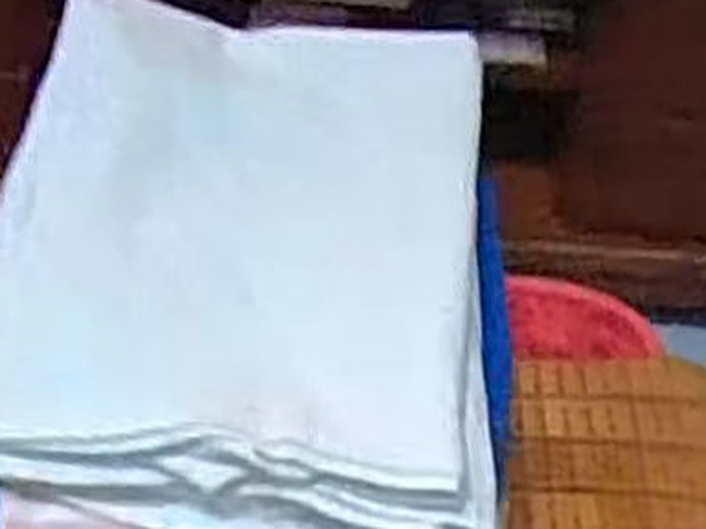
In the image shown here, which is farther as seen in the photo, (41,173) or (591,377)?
(591,377)

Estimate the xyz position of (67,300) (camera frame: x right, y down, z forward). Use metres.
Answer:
(-0.126, 0.016, 0.649)

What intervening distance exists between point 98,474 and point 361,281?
0.570 feet

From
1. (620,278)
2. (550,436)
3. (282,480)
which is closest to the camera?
(282,480)

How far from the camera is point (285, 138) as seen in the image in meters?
0.720

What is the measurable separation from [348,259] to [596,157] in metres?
0.913

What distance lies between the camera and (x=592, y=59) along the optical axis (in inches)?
58.91

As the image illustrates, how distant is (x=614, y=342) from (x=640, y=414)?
5.7cm

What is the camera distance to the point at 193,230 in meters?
0.679

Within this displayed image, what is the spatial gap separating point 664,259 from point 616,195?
118mm

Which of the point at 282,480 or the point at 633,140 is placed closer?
the point at 282,480

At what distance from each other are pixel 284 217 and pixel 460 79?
12.4cm

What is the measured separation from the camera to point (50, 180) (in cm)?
65.4

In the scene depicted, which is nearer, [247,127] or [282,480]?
[282,480]

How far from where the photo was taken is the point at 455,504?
1.854 ft

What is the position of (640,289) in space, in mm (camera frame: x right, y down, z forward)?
(332, 28, 1685)

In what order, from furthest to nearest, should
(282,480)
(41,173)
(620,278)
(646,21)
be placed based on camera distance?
(620,278), (646,21), (41,173), (282,480)

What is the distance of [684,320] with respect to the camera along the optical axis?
5.623 ft

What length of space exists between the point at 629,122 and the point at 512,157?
0.132m

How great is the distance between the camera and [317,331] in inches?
26.68

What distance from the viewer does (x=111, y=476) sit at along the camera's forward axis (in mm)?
577

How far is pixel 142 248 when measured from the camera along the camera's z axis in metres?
0.666

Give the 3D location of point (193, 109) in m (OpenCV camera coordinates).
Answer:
(-0.077, -0.075, 0.703)
